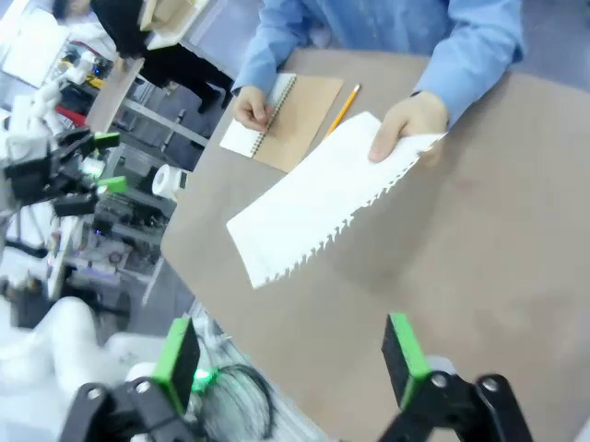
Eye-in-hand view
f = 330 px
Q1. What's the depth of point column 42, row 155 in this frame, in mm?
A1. About 347mm.

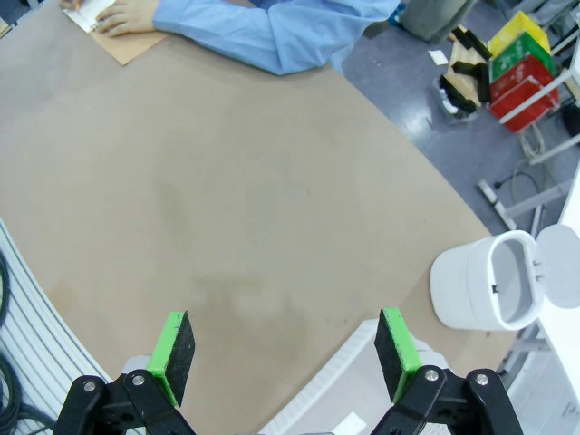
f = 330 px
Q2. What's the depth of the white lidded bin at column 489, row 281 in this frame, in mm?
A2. About 356mm.

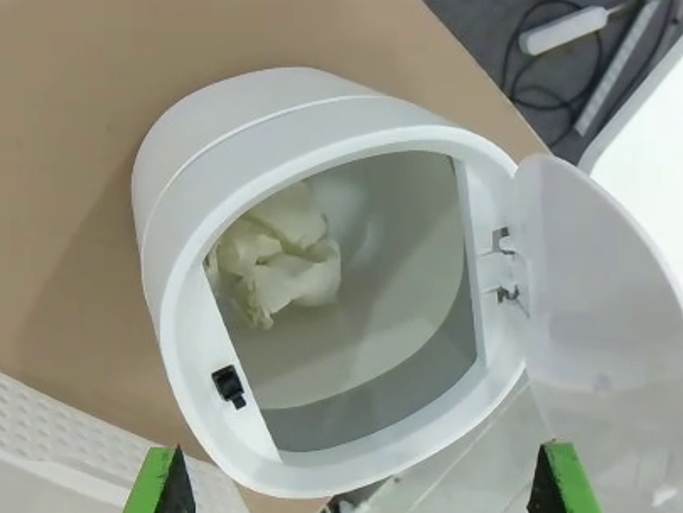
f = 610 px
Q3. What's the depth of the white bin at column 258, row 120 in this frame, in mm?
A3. About 195mm.

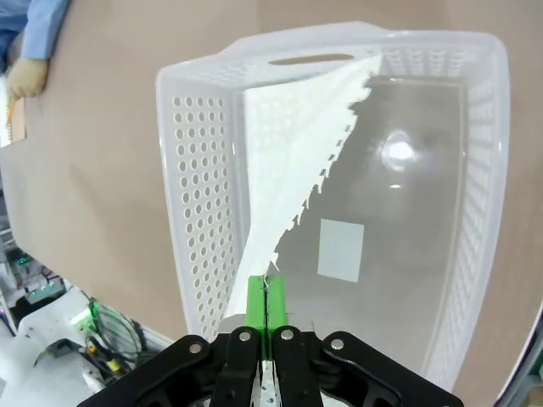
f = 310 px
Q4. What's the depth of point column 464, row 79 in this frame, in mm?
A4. About 162mm.

